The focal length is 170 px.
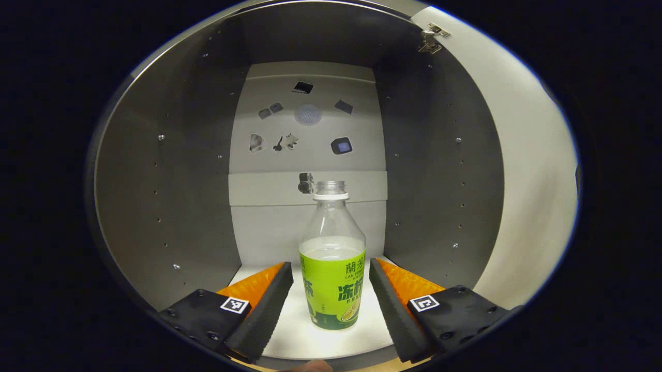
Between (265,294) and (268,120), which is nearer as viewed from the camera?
(265,294)

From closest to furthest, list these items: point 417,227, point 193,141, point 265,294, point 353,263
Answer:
point 265,294 < point 353,263 < point 193,141 < point 417,227

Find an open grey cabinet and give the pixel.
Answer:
[170,196]

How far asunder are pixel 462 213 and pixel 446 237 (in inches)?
1.88

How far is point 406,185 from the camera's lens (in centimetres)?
27.4

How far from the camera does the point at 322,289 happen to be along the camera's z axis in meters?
0.121

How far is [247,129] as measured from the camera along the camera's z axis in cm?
31.4

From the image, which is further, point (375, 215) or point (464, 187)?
point (375, 215)

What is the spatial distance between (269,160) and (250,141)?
0.231 feet

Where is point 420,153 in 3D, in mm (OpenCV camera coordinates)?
(146, -61, 232)

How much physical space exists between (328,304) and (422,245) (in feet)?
0.613

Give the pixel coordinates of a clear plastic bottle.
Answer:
[332, 258]

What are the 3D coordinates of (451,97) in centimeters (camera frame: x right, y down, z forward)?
(16.3, -13.4, 14.3)

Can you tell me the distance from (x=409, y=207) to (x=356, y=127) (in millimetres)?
221

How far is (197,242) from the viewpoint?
17.4 cm

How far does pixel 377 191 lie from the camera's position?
0.343 metres

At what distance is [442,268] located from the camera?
170mm

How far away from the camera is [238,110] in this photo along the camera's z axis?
0.311 meters

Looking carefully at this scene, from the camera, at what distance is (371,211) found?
34.4 cm

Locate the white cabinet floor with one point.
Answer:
[300, 336]

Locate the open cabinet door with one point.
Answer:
(522, 170)
